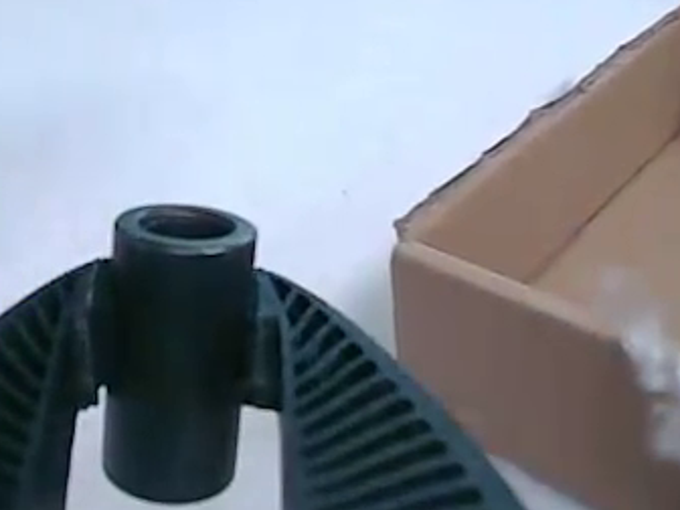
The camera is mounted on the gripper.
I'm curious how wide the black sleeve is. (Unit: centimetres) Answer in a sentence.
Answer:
For the black sleeve, the width is 2.0 cm.
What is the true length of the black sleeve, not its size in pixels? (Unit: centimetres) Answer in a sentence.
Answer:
The longest measurement of the black sleeve is around 3.8 cm.
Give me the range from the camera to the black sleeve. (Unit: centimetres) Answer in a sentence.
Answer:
In this image, the depth of the black sleeve is roughly 11.3 cm.
